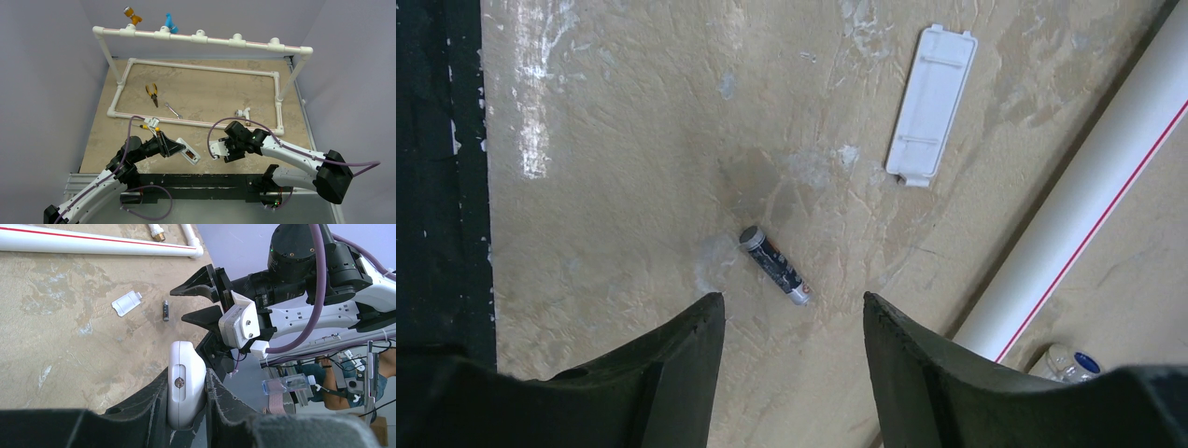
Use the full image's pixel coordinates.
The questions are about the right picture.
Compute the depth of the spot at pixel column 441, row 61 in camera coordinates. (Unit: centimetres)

approx. 11.8 cm

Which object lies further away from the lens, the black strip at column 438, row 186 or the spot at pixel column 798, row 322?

the spot at pixel column 798, row 322

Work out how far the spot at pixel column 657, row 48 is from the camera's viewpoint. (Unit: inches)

approx. 5.1 in

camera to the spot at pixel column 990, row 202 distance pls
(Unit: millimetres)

approx. 192 mm

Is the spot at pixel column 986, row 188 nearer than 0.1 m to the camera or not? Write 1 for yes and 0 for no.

0

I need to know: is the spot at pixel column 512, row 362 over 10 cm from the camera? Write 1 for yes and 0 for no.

1

